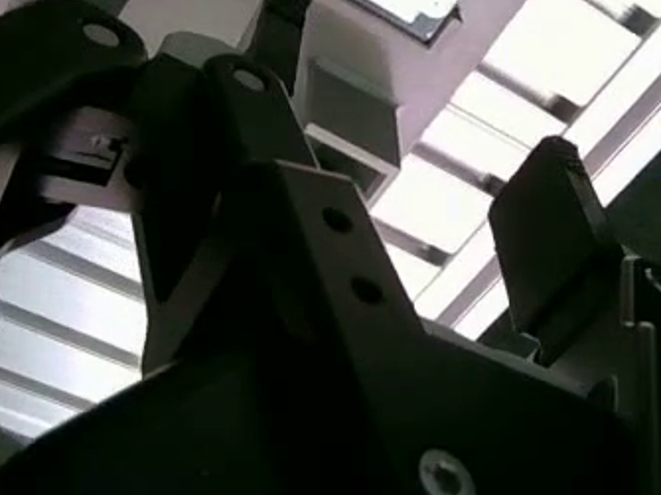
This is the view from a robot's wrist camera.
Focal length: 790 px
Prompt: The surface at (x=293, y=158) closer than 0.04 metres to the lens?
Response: nope

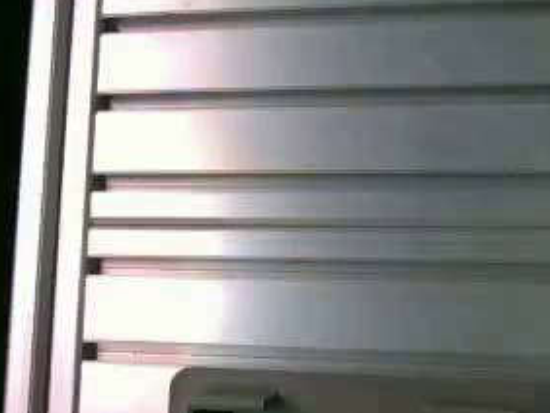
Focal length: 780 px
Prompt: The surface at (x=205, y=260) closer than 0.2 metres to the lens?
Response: nope

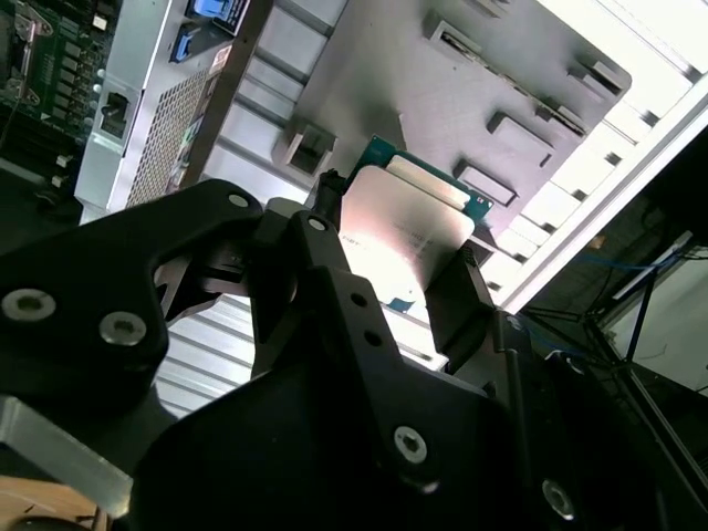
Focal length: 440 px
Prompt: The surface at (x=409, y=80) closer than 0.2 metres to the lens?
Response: nope

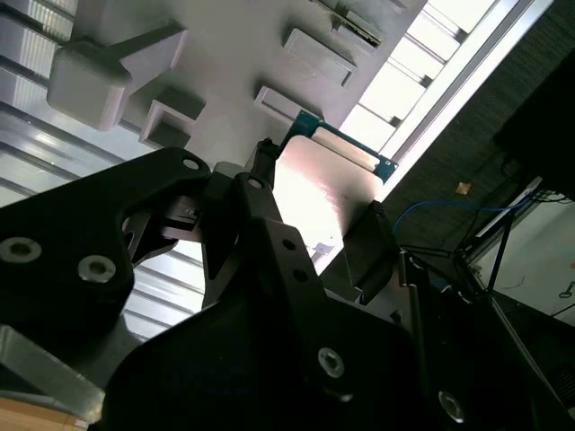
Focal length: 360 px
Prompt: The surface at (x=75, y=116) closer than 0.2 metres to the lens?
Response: yep

